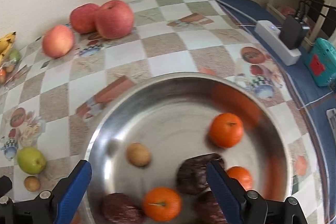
1. What's the actual width across the small brown fruit at (138, 154)?
(1) 2.9 cm (2) 1.8 cm
(1)
2. Find the distance between the small brown fruit at (138, 154) and the steel bowl at (276, 127).
(1) 61.9 cm (2) 8.1 cm (3) 16.0 cm (4) 31.5 cm
(3)
3. Please report the distance between the lens and the steel bowl at (276, 127).
(1) 5.4 cm (2) 8.7 cm (3) 13.9 cm (4) 22.4 cm
(3)
4. So how far away from us is the small brown fruit at (138, 154) in this picture?
(1) 24.1 cm (2) 16.2 cm
(2)
